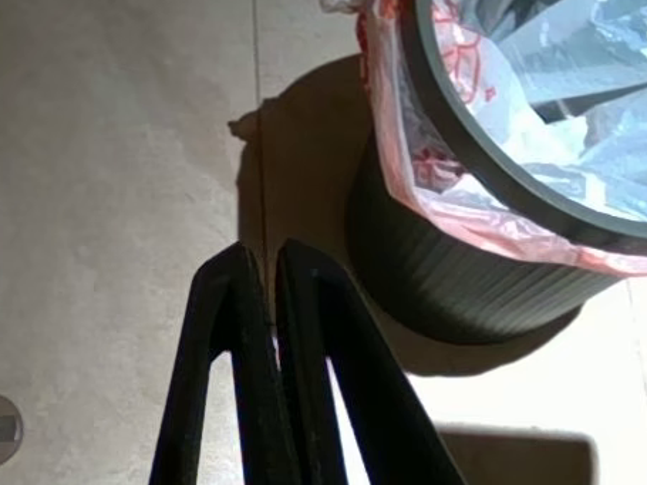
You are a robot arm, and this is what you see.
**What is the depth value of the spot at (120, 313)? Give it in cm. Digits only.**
72.1

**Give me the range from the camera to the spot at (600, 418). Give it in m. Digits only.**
0.757

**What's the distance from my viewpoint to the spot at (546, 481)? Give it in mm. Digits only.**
730

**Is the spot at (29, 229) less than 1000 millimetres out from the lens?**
yes

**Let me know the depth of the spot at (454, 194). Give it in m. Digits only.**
0.502

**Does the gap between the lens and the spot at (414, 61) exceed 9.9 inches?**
yes

